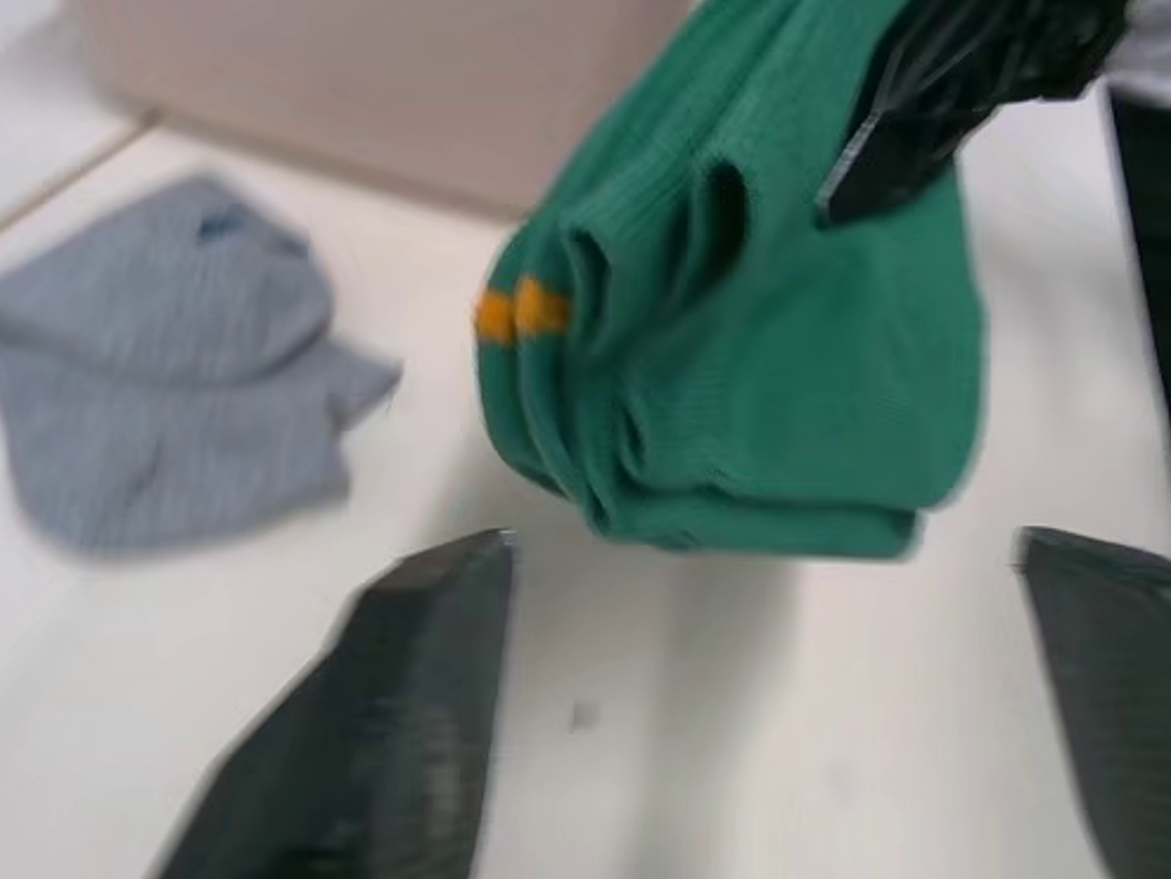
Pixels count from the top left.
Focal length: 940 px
For the grey sock, the width is 92mm.
